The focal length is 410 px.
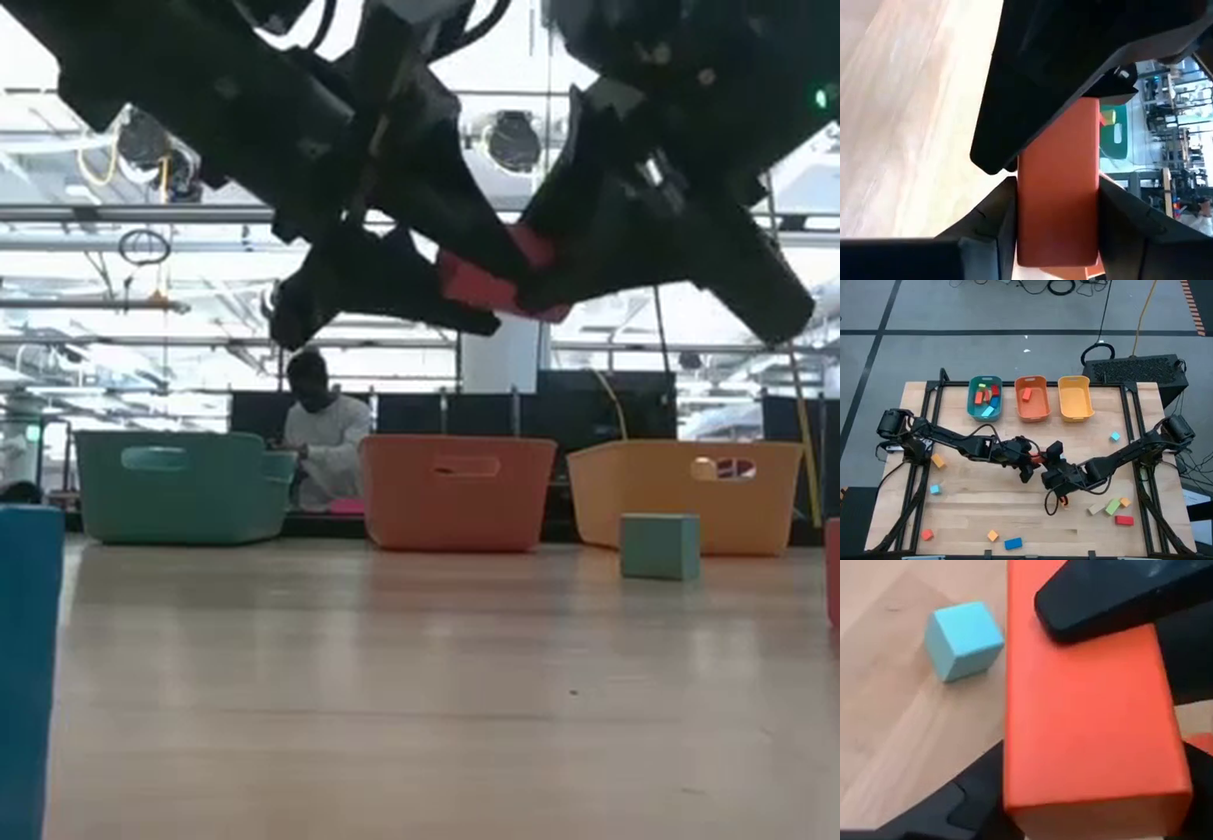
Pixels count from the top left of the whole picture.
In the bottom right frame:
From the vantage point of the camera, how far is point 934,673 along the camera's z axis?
22.8 centimetres

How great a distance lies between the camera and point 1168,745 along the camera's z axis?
0.230 ft

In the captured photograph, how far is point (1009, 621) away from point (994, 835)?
0.043 metres

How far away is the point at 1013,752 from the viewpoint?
0.074 metres

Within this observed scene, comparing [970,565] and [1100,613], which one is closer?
[1100,613]

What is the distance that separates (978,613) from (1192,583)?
162mm

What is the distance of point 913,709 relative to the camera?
0.216 meters

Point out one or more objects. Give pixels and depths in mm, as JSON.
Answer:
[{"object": "red rectangular block", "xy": [1089, 702], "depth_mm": 76}, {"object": "light-blue cube", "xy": [964, 640], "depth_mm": 210}]

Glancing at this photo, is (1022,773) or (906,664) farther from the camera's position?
(906,664)

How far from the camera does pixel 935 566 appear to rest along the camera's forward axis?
0.258m

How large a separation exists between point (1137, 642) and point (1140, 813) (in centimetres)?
3.2

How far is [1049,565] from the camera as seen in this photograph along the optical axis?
0.091m

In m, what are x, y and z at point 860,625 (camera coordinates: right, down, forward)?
(-0.089, -0.041, 0.223)

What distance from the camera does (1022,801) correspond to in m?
0.069

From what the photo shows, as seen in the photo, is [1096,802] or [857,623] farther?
[857,623]

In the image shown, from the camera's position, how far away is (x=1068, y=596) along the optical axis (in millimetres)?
79

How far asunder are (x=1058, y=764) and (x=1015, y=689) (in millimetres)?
17

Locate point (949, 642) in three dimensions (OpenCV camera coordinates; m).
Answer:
(-0.039, -0.029, 0.206)
